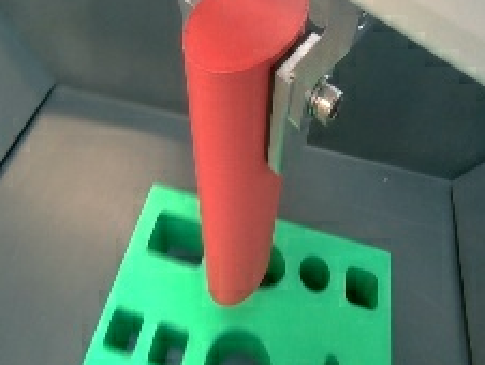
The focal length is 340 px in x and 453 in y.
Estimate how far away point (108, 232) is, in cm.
37.3
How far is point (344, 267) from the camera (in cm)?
29.2
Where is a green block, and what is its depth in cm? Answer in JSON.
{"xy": [314, 333], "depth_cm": 26.7}
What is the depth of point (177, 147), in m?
0.430
